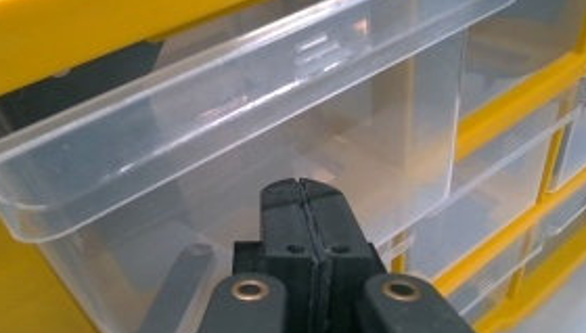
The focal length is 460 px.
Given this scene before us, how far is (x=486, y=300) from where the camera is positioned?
12.70 inches

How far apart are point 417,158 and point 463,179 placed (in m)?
0.04

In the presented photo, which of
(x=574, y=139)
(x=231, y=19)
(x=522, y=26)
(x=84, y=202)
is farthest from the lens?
(x=574, y=139)

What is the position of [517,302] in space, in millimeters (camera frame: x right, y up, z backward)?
(162, -99, -338)

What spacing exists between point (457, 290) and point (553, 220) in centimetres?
8.6

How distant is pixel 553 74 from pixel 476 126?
5.5 centimetres

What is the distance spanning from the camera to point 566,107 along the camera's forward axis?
22.9cm

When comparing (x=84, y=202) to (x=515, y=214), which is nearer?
(x=84, y=202)

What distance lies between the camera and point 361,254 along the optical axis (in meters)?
0.08

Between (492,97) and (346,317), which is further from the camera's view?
(492,97)

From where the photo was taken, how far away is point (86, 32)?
0.08 metres

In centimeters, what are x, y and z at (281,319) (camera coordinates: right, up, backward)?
(-0.2, -2.2, -6.6)

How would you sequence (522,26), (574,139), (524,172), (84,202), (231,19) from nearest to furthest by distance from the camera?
(84,202), (231,19), (522,26), (524,172), (574,139)

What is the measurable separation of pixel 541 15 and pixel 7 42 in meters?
0.20

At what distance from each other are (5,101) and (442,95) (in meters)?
0.13

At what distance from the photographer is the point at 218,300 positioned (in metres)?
0.07

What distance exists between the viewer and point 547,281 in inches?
13.81

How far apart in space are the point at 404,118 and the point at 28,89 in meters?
0.12

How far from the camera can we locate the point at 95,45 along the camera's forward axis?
79 mm

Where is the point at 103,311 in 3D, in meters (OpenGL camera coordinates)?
(-0.038, -0.029, -0.087)

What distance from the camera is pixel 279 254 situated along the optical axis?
0.08 meters

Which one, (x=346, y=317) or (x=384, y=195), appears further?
(x=384, y=195)

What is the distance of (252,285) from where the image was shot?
76 mm
